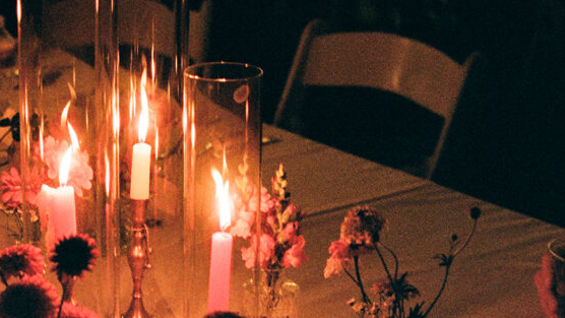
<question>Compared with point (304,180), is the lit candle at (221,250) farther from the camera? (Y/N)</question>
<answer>N.</answer>
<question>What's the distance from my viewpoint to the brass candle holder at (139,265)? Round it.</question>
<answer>Approximately 168 centimeters.</answer>
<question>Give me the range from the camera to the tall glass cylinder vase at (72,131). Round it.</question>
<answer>Approximately 156 centimeters.</answer>
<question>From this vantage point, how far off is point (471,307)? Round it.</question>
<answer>Approximately 172 centimeters.</answer>
